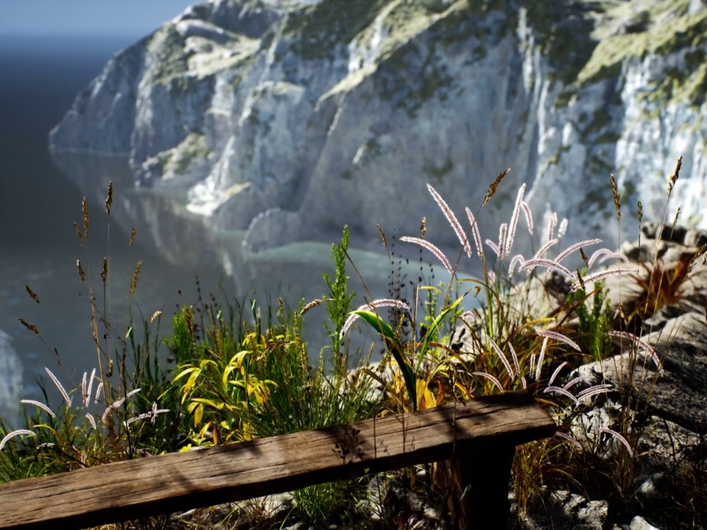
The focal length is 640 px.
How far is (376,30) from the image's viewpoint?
192ft

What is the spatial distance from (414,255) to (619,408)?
1928 inches

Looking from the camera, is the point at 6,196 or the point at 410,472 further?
the point at 6,196

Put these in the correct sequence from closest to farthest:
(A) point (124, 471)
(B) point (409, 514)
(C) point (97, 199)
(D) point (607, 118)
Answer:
(A) point (124, 471), (B) point (409, 514), (D) point (607, 118), (C) point (97, 199)

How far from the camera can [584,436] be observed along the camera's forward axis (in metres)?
2.99

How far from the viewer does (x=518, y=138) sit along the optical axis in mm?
49166

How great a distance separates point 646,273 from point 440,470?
356cm

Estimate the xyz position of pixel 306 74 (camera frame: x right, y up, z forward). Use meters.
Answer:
(-4.71, 19.15, 63.97)

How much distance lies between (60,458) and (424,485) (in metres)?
1.66

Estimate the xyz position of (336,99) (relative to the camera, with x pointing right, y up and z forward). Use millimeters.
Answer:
(-1575, 15037, 57635)

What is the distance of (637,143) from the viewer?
37.2 meters

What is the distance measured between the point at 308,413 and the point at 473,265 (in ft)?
161

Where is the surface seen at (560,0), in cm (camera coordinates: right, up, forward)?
(1527, 1952, 4729)

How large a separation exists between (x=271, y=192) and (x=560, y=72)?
96.5 feet

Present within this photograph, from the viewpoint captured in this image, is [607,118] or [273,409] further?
[607,118]

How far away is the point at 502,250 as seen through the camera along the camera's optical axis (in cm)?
264

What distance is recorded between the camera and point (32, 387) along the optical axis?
122 ft

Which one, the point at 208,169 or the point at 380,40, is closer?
the point at 380,40

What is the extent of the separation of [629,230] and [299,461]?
41.0 meters

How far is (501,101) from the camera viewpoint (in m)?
50.5

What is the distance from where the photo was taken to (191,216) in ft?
222

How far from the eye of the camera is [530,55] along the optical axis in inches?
1844

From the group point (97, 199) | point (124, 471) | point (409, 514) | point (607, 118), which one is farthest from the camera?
point (97, 199)
